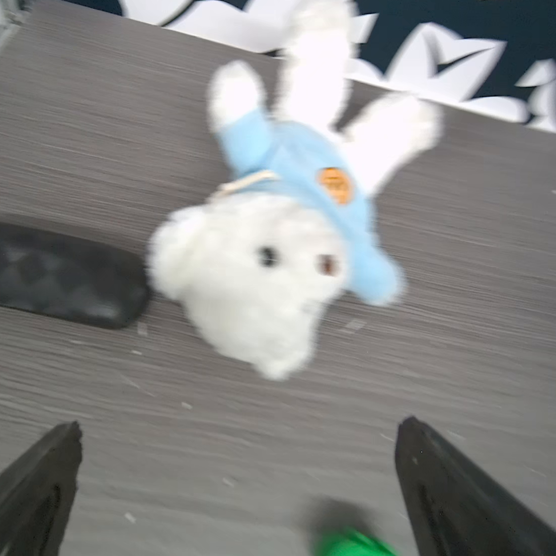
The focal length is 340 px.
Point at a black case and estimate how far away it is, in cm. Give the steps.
Location: (41, 275)
Opposite edges: (35, 313), (52, 232)
Apparent span = √((52 − 35)² + (313 − 232)²) = 83 px
Real span ≈ 6.1 cm
Depth = focal length × real span ÷ apparent span = 340 × 6.1 ÷ 83 = 25.0 cm
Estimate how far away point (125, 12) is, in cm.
44.9
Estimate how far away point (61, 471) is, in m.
0.094
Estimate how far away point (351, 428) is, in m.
0.275
